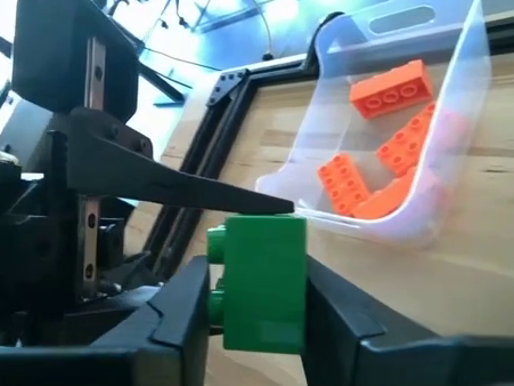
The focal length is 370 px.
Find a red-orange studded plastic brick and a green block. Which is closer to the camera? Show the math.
Red-orange studded plastic brick: pixel (397, 89), depth ≈ 35.1 cm
Green block: pixel (266, 241), depth ≈ 8.5 cm
Depths: 8.5 < 35.1
Closer to the camera: green block
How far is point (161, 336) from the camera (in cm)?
6.2
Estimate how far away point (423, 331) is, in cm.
6.2
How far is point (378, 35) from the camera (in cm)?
39.2
